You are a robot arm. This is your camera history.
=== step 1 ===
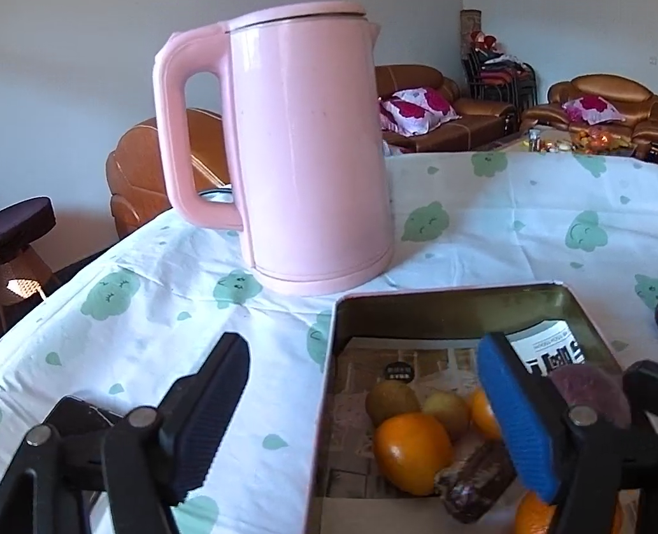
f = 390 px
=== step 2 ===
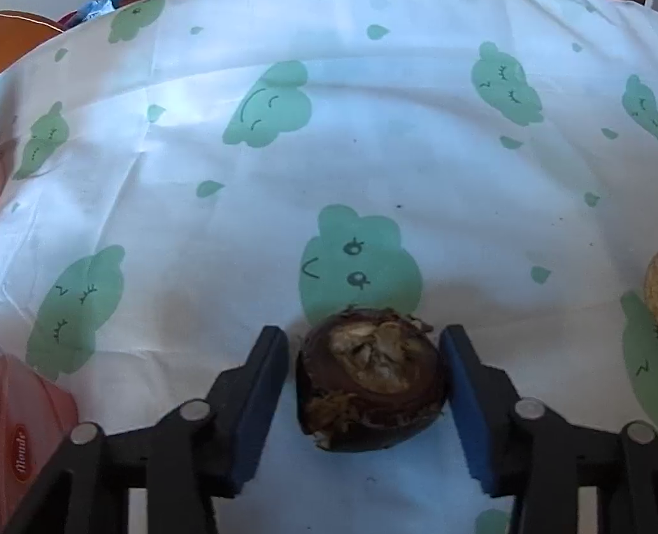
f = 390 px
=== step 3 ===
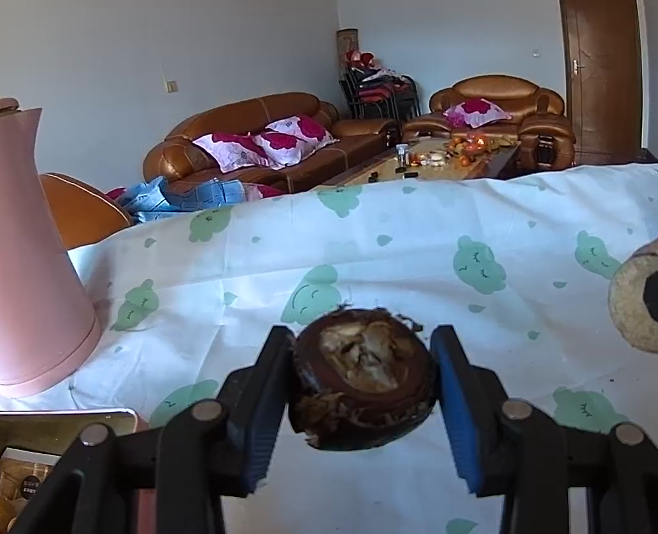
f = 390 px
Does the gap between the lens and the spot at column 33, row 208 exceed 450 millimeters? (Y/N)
N.

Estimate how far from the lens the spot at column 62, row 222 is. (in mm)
Roughly 1006 millimeters.

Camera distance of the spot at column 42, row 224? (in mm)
Roughly 260 millimeters.

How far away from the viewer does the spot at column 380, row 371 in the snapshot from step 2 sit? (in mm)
Roughly 96 millimeters.

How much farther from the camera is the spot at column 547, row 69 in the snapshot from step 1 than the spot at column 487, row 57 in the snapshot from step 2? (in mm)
3150 millimeters.

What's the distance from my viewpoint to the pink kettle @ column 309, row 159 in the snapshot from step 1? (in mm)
Roughly 281 millimeters.

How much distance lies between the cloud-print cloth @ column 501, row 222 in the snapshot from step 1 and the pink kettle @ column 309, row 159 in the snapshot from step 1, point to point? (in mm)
Roughly 219 millimeters.

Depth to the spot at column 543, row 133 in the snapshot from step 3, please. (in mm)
Roughly 2721 millimeters.

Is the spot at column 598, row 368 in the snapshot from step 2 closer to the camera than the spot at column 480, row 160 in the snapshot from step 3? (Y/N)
Y.

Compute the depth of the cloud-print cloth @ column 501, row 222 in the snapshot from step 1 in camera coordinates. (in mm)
Roughly 377 millimeters.

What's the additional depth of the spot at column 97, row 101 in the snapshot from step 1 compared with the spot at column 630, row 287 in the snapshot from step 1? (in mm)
Roughly 1521 millimeters.

